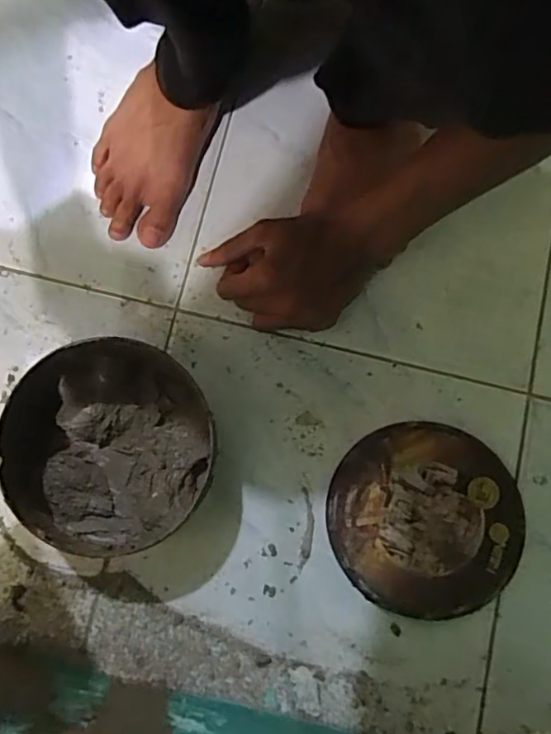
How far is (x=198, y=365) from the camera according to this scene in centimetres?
49.2

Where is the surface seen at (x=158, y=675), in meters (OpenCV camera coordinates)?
(-0.091, 0.236, 0.436)

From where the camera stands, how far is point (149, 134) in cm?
49.0

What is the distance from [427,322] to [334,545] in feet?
0.660

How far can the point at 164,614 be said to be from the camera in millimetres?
445

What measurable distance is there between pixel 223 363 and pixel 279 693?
259 mm

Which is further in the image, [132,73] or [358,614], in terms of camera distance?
[132,73]

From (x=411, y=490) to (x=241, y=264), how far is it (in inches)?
8.99

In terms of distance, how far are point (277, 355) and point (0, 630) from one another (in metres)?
0.310

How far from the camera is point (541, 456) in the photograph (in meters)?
0.497

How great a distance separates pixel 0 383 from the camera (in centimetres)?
46.9

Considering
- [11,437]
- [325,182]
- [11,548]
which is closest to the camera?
[11,437]

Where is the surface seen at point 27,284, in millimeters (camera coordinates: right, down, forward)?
(-217, -72, 490)

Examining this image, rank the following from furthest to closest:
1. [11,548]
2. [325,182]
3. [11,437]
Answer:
[325,182] → [11,548] → [11,437]

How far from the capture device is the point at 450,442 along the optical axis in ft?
1.591

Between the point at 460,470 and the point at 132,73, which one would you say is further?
the point at 132,73

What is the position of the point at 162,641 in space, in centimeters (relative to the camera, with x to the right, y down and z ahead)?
(-8.9, 21.2, 44.1)

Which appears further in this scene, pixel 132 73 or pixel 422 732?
pixel 132 73

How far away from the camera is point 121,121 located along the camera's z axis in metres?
0.503

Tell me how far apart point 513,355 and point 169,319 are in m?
0.290

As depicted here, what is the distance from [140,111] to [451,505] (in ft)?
1.351

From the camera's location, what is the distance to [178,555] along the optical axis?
0.457 meters

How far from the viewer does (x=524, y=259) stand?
1.760 feet
